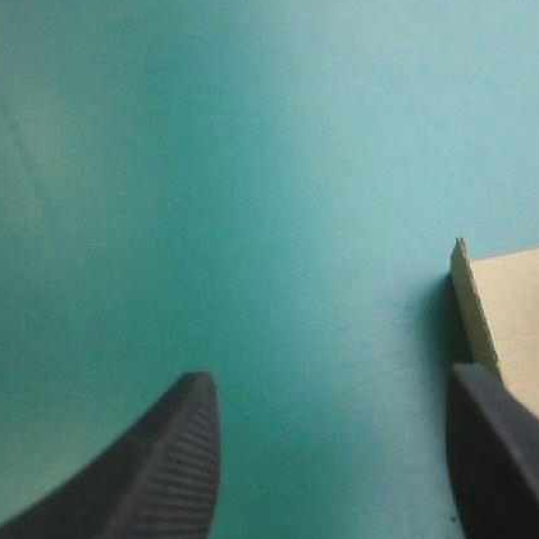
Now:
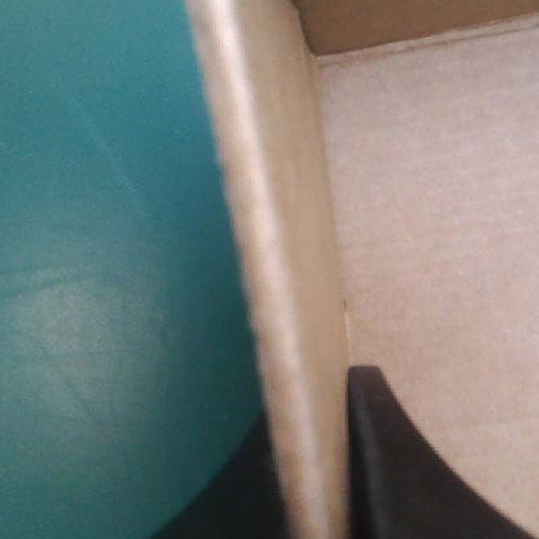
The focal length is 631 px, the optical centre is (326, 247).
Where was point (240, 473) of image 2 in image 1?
on the gripper
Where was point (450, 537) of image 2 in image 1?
on the gripper
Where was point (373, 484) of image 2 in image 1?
on the gripper
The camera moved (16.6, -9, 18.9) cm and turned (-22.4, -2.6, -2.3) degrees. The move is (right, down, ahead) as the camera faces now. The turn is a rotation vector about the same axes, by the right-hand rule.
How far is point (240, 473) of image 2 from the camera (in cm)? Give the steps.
In image 1: it moves with the camera, so can't triangulate
Estimated depth ≈ 8.2 cm
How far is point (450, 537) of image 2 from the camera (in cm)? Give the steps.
In image 1: it moves with the camera, so can't triangulate
Estimated depth ≈ 6.6 cm
